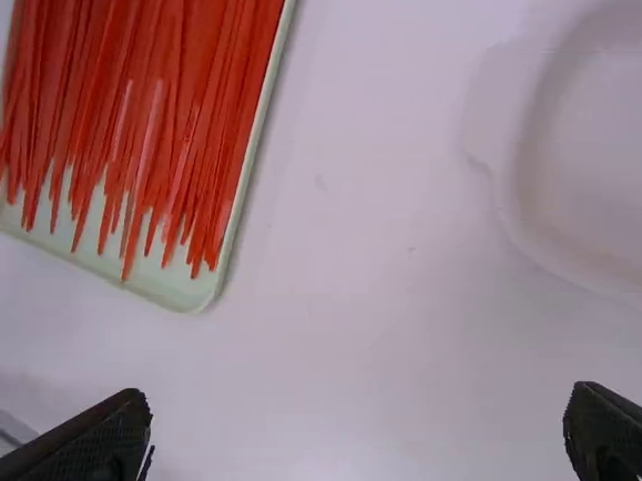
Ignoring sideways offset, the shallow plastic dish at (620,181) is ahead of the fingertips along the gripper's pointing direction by 0.152 metres.
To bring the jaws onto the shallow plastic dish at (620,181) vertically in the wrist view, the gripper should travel 0.006 metres up.
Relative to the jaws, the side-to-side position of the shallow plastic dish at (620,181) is 0.139 metres right.
